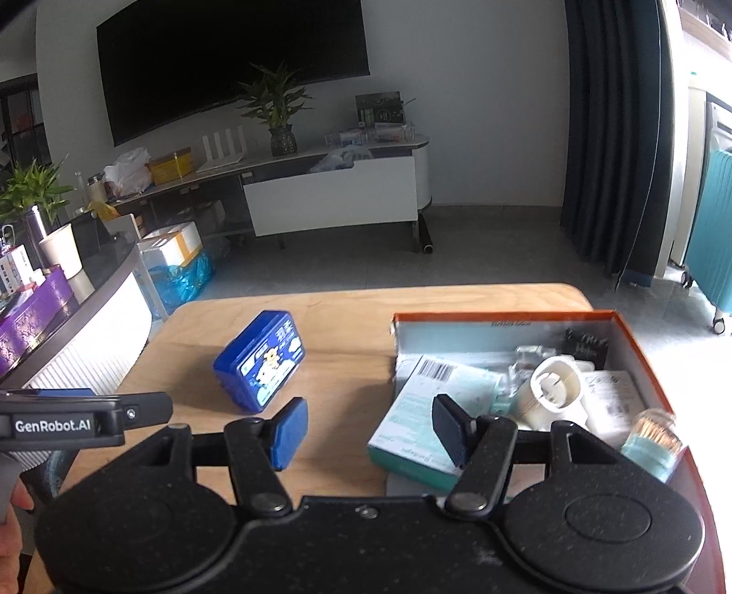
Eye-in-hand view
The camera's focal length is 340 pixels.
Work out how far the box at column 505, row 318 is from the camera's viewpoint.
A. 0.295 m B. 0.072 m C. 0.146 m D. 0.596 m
A
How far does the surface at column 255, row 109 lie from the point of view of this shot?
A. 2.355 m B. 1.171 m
B
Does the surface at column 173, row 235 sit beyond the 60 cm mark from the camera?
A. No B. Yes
B
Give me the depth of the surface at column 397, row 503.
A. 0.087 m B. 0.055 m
B
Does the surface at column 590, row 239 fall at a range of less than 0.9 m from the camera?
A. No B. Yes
A
